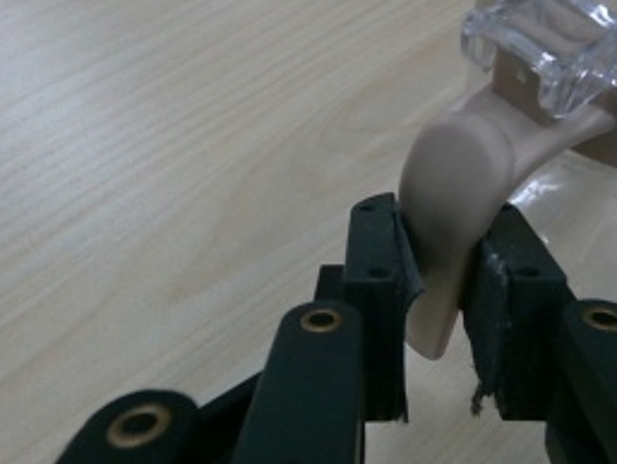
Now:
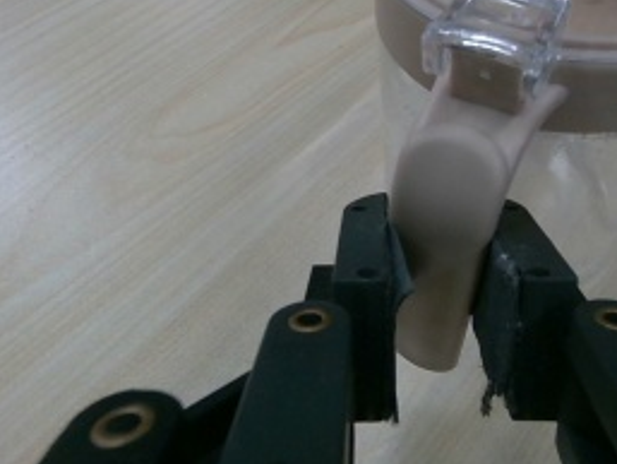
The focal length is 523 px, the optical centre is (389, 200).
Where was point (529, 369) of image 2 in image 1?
on the gripper
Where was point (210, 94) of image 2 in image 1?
[405, 90]
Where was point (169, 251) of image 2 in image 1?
hidden
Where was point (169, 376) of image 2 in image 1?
hidden
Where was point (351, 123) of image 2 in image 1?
hidden
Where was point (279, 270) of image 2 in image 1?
hidden
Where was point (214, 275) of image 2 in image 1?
hidden
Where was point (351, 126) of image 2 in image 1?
hidden
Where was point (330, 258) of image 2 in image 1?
hidden
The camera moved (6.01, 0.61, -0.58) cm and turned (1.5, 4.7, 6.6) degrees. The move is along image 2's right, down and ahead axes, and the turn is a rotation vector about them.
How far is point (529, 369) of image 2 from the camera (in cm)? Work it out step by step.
Same point in image 1: it moves with the camera, so can't triangulate
Estimated depth ≈ 7.8 cm
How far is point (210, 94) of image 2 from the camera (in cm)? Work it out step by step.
Same point in image 1: (405, 90)
Lens distortion: small
Without the rotation = (405, 90) rotated by (-1.5, -4.7, -6.6) degrees = (350, 105)
Shift in x = 350 - 210 = 140 px
Pixels from centre = 350 - 389 = -39 px
Depth = (focal length × move right - pixels from centre × move ahead) / shift = (523 × 6.01 - (-39) × (-0.58)) / 140 = (3143.23 - 22.62) / 140 = 3120.61 / 140 = 22.3 cm
